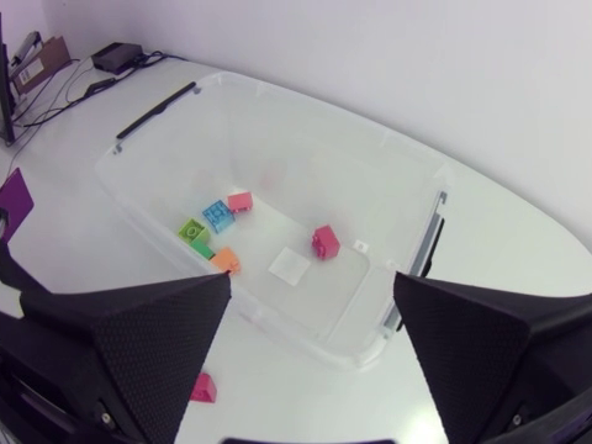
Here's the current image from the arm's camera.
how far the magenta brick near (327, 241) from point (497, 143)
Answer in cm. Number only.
36.5
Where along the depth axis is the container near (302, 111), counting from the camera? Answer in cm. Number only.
26.0
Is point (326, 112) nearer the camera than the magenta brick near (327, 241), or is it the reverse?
point (326, 112)
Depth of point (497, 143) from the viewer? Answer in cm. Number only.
39.4
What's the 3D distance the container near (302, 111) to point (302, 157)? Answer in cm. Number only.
5.4
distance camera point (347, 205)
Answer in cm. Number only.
30.7
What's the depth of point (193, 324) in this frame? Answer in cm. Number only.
7.8
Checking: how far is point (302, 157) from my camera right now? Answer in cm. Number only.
29.9
